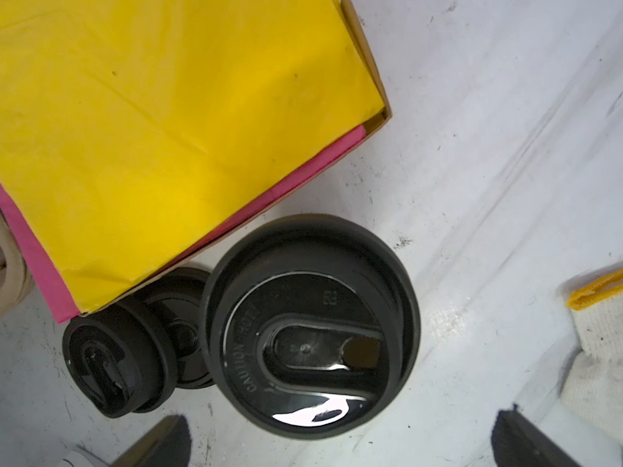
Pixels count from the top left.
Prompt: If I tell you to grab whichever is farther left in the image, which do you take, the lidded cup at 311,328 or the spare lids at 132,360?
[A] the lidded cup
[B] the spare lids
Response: [B] the spare lids

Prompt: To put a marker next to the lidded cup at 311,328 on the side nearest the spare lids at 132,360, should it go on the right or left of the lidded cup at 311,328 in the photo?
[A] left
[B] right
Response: [A] left

